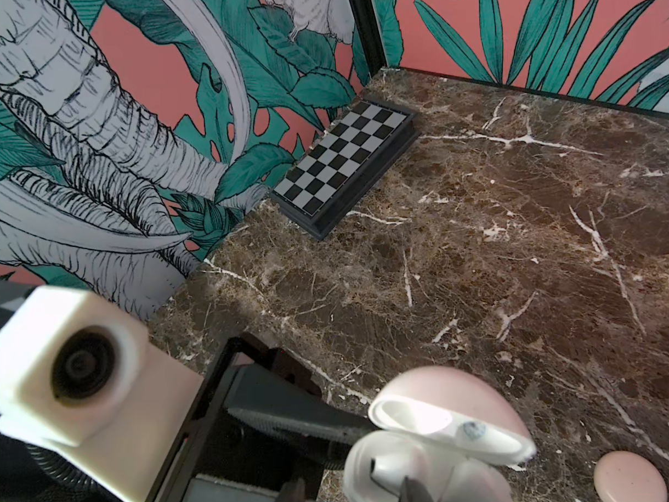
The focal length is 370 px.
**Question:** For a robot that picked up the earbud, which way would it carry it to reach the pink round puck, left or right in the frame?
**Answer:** Right.

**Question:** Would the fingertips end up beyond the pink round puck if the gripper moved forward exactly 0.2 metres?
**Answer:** Yes.

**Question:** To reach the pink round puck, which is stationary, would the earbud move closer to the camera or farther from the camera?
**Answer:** Farther.

